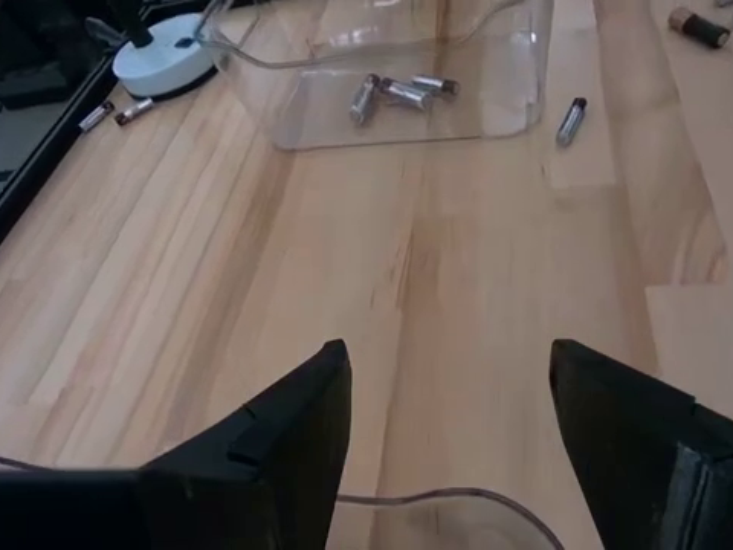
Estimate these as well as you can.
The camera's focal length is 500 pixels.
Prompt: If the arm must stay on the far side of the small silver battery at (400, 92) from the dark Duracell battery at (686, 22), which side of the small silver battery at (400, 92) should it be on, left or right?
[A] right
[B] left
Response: B

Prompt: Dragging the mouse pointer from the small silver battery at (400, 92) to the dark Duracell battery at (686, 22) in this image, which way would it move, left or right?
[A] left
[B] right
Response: B

